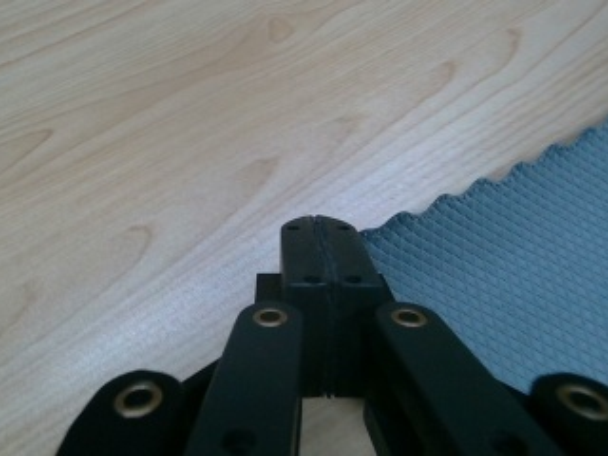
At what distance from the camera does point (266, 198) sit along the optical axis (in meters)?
0.143

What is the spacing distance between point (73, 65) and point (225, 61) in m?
0.068

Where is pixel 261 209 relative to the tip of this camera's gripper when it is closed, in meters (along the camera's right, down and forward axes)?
(-0.017, -0.013, 0.029)

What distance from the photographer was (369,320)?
0.079m

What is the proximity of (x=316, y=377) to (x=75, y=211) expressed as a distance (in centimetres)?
11.0

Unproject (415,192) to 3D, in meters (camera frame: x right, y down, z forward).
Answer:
(0.038, -0.012, 0.144)

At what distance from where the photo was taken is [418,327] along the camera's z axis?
0.235 ft

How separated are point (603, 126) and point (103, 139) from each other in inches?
6.93

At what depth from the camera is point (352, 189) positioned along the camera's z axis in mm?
145

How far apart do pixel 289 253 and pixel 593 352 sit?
7.3 cm

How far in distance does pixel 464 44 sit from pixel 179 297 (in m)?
0.151

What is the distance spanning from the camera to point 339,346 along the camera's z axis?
0.081 m

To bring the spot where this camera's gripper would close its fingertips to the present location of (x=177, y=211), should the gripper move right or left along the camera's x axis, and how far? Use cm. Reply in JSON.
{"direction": "left", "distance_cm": 4.6}

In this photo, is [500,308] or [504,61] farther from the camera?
[504,61]

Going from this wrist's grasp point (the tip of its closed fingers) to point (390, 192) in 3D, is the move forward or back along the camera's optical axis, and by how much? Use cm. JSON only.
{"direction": "forward", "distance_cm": 3.1}

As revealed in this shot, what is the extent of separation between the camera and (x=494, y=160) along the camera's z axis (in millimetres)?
150

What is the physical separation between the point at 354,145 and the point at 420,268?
59mm

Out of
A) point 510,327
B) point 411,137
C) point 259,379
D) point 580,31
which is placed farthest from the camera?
point 580,31

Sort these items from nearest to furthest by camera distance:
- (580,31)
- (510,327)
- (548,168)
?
(510,327) → (548,168) → (580,31)

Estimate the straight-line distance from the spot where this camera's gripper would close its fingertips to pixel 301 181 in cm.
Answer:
4.1

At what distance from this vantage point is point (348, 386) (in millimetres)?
81

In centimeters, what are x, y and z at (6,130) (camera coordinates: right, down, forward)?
(-12.1, -4.0, 15.7)

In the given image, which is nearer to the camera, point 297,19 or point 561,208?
point 561,208

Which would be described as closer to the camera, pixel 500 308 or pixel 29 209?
pixel 500 308

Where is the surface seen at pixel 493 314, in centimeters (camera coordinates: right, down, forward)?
(4.5, 2.1, 10.2)

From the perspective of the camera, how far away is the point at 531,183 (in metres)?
0.128

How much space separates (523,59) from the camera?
17.0cm
